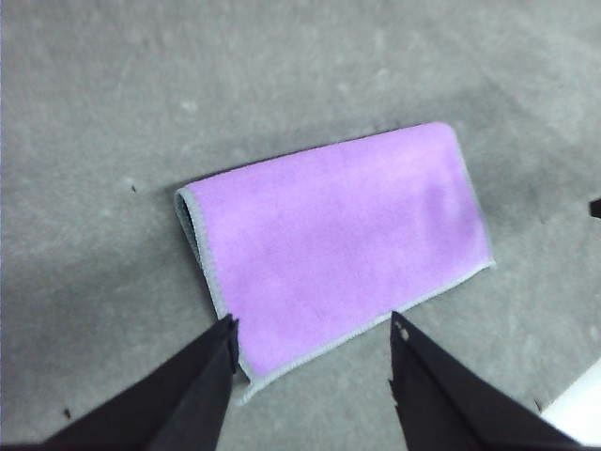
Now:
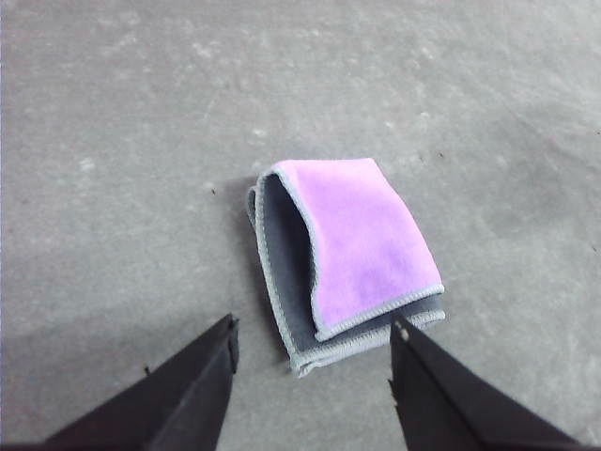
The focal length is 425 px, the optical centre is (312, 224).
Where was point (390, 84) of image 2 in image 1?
[345, 33]
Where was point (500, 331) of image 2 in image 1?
[444, 320]
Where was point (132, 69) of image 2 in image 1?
[20, 25]
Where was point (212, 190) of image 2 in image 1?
[132, 187]
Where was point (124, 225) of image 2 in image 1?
[24, 243]
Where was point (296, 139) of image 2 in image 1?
[233, 113]
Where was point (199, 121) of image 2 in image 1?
[111, 94]
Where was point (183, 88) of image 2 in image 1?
[88, 49]
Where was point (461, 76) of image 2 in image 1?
[425, 20]
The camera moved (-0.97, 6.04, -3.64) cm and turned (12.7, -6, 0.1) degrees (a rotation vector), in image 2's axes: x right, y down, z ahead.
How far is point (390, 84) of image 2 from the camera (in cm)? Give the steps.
Same point in image 1: (345, 33)
Lens distortion: small
With the camera's turn undone = (345, 33) rotated by (-12.7, 6, -0.1) degrees = (386, 136)
Disparity in y = 136 - 84 = 52 px
Pixels from centre = 136 - 224 = -88 px
Depth = (focal length * move down - pixels from centre * move ahead) / disparity = (425 * 6.04 - (-88) * (-3.64)) / 52 = (2567 - 320.32) / 52 = 2246.68 / 52 = 43.2 cm
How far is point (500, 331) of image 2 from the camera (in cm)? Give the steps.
Same point in image 1: (444, 320)
Lens distortion: small
With the camera's turn undone = (444, 320) rotated by (-12.7, 6, -0.1) degrees = (508, 432)
Disparity in y = 432 - 331 = 101 px
Pixels from centre = 432 - 224 = 208 px
Depth = (focal length * move down - pixels from centre * move ahead) / disparity = (425 * 6.04 - 208 * (-3.64)) / 101 = (2567 - (-757.12)) / 101 = 3324.12 / 101 = 32.9 cm
